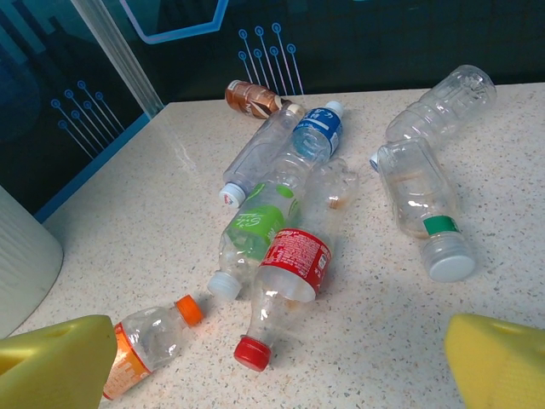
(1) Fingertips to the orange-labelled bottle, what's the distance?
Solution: 27.3 cm away.
